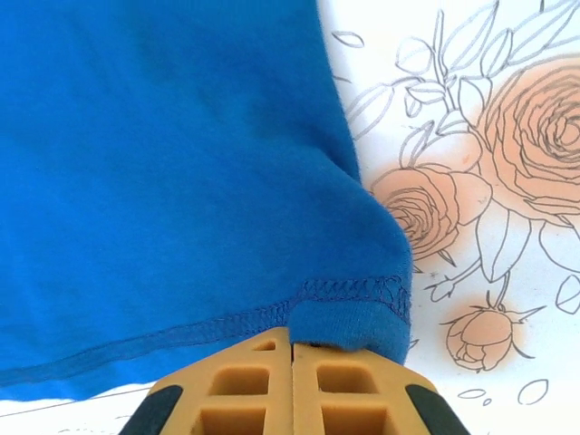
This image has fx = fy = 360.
| the spot at (311,305) distance from viewpoint | 9.3 centimeters. |
| viewer distance to the spot at (151,273) | 12.5 centimeters. |
| the spot at (333,338) depth from viewpoint | 7.9 centimeters. |
| the spot at (90,81) distance from viewpoint | 11.7 centimeters. |
| shallower of the spot at (556,140) and the spot at (198,138) | The spot at (556,140). |
